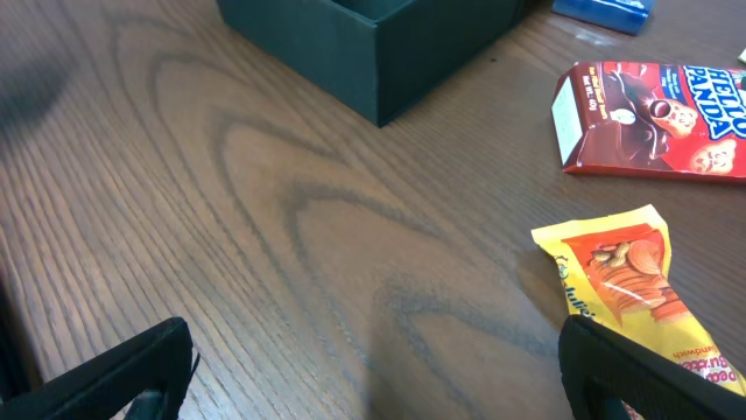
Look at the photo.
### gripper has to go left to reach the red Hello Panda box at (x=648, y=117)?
No

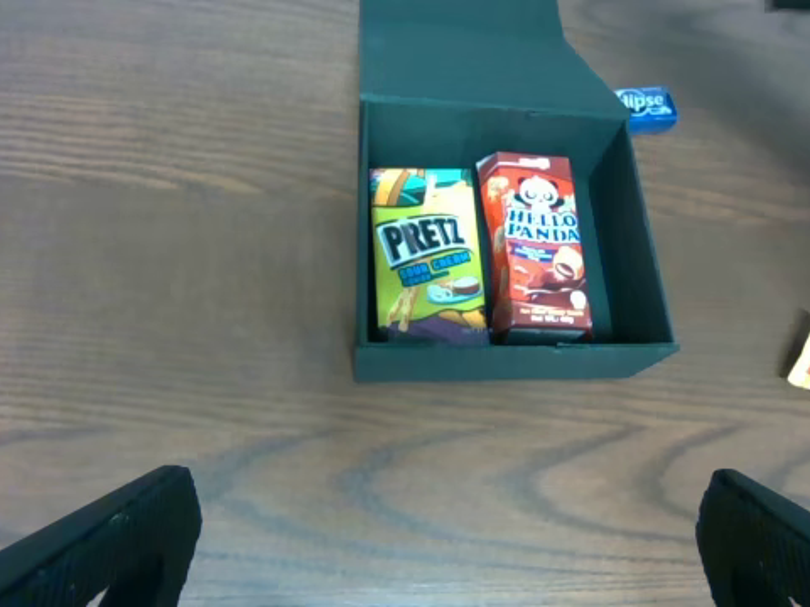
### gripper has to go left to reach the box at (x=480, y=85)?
No

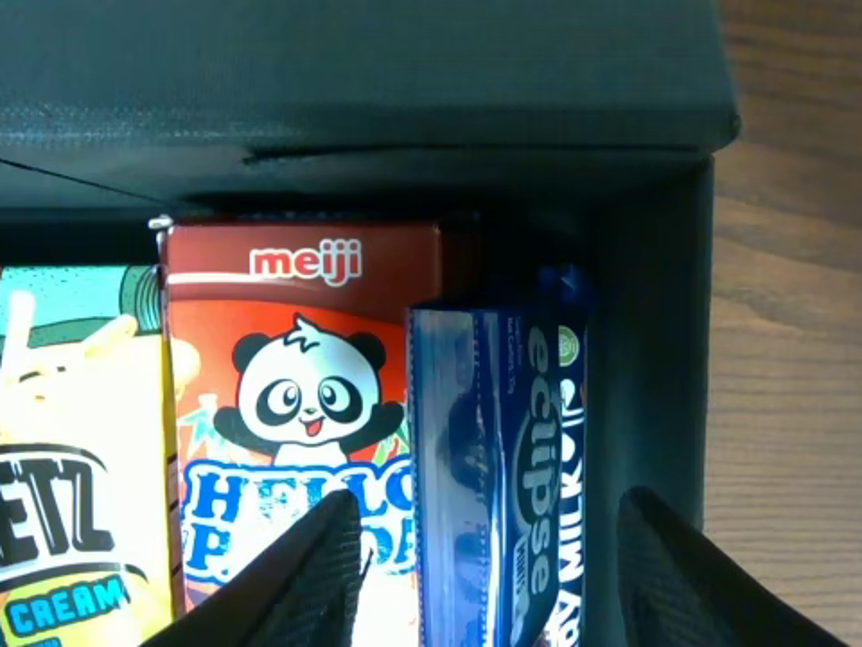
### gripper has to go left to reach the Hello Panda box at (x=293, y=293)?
Yes

